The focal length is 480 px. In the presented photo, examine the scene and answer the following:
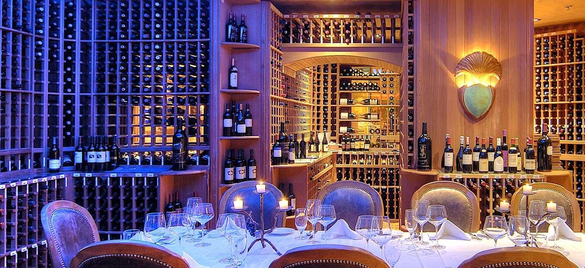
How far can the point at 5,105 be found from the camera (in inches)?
156

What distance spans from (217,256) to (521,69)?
12.2 ft

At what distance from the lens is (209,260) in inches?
84.5

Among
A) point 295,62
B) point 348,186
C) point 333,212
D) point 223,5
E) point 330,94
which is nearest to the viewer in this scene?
point 333,212

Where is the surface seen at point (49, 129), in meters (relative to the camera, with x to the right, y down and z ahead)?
(-2.22, -0.04, 4.39)

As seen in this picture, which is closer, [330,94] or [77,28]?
[77,28]

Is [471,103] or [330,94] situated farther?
[330,94]

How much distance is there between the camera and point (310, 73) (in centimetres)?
752

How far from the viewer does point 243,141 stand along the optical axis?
16.1ft

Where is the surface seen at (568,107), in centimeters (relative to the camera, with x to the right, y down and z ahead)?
(384, -36, 670)

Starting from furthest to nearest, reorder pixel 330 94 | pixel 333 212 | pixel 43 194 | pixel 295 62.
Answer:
pixel 330 94 > pixel 295 62 > pixel 43 194 > pixel 333 212

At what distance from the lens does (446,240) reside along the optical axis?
2482 millimetres

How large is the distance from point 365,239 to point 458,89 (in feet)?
8.92

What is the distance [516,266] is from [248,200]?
2.09 m

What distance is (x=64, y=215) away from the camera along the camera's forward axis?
2465mm

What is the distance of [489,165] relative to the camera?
4.49m

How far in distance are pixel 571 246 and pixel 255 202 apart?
1849mm

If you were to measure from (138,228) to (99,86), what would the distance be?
1413 mm

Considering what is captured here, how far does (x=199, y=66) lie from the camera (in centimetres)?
457

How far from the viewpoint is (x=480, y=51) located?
4.65 meters

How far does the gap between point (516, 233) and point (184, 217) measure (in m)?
1.70

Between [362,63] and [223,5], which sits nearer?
[223,5]

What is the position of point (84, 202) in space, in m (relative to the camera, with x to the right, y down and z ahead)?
(-1.87, 0.61, 4.31)
